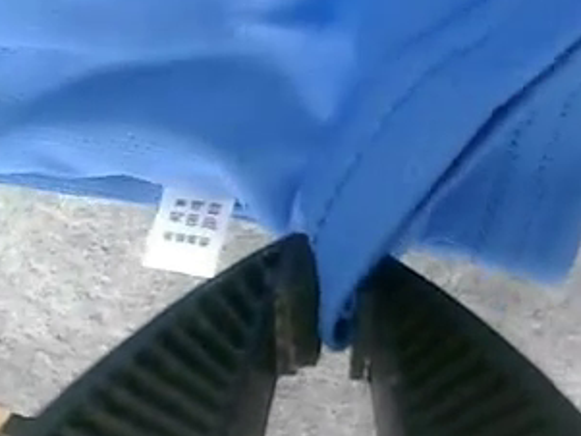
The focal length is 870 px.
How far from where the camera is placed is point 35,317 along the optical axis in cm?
23.4

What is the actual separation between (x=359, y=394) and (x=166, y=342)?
0.432 ft

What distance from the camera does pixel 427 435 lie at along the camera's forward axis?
3.78 inches

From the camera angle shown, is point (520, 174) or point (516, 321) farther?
point (516, 321)

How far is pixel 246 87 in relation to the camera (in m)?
0.156

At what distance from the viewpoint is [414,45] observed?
0.141 m

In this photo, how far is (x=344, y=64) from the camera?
5.80 inches

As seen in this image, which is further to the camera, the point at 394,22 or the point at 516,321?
the point at 516,321

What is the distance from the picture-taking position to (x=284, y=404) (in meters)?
0.237

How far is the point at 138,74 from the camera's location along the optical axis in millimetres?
159

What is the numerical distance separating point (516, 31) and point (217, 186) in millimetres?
67

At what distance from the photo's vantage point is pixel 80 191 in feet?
0.636

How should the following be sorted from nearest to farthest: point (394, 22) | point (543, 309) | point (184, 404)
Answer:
point (184, 404), point (394, 22), point (543, 309)

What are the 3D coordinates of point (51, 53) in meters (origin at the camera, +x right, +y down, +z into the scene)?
(-0.043, -0.030, 0.160)

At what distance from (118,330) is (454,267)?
0.288 feet

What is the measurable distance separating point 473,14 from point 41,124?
82 mm

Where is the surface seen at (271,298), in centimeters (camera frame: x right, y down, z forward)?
(-0.2, 1.1, 12.0)
